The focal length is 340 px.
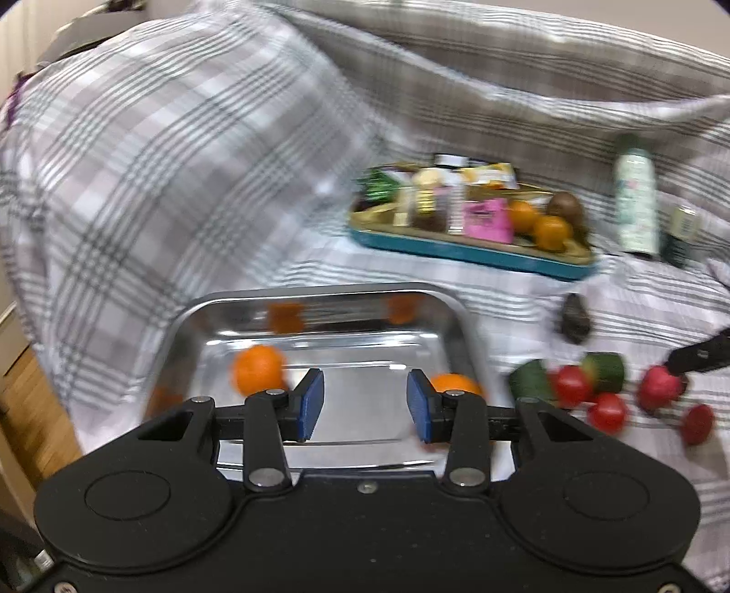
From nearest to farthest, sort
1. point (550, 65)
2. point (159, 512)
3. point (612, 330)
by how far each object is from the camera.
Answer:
point (159, 512) → point (612, 330) → point (550, 65)

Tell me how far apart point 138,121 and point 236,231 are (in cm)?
16.3

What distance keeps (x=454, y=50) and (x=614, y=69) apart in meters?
0.252

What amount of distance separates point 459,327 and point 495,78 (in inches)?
15.81

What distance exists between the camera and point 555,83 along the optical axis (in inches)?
14.88

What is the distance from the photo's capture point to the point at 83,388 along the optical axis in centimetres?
20.9

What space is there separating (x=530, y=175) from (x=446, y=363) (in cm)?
38.7

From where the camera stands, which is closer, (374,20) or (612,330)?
(612,330)

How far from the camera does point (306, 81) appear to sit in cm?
39.9

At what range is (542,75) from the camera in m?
0.381

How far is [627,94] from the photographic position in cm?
33.1

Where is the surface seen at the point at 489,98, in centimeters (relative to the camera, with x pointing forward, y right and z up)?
(39.0, 16.7, 27.3)

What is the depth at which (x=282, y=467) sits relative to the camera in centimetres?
6.3

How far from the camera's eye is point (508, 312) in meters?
0.304

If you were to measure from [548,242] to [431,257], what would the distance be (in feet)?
0.429

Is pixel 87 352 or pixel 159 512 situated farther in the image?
pixel 87 352

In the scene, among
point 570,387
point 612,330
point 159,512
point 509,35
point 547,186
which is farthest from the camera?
point 547,186

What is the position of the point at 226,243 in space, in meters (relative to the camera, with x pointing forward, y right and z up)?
(0.325, -0.146, 0.055)

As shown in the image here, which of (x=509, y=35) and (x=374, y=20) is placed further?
(x=374, y=20)

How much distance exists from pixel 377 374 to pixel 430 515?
0.208m

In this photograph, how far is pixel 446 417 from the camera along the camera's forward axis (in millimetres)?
98

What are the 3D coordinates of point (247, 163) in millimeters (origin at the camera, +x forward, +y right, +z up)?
(329, -130, 142)

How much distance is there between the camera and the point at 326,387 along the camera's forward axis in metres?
0.249
